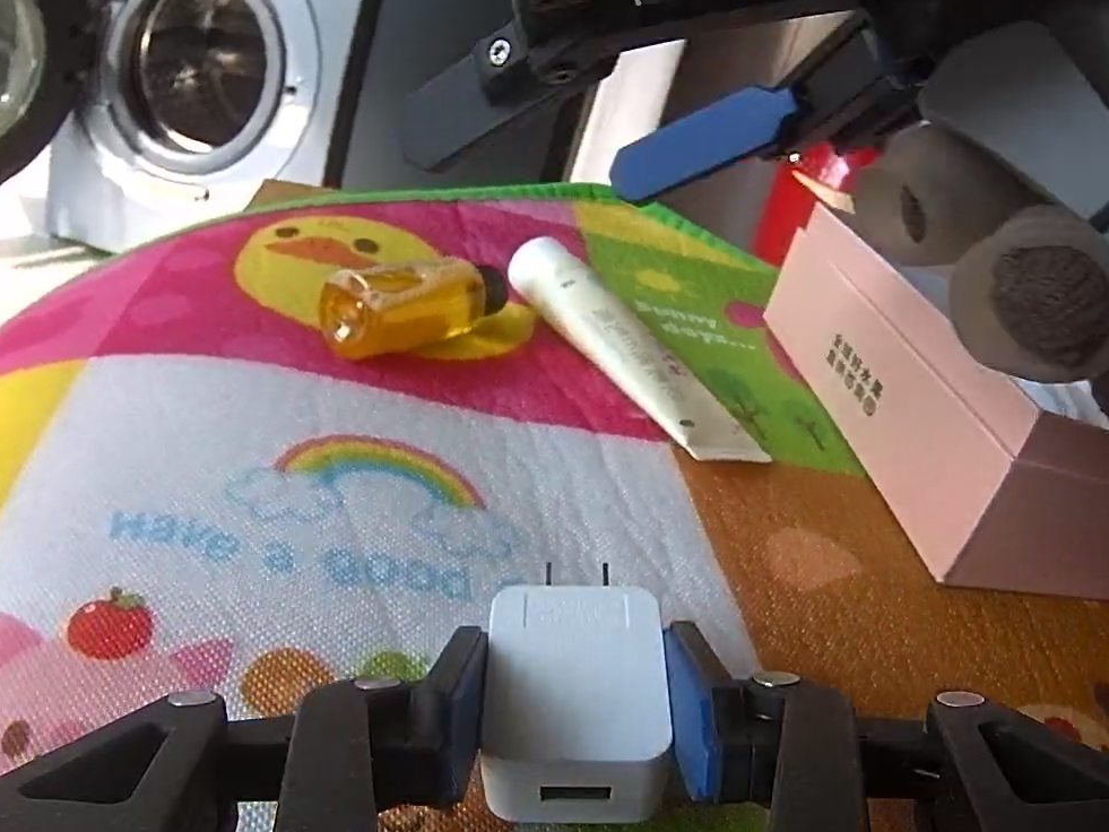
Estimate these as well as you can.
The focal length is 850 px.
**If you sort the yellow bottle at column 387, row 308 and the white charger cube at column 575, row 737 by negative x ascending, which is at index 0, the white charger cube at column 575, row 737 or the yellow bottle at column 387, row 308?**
the white charger cube

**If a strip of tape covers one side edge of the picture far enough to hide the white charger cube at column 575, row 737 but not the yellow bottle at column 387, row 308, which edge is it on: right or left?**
right

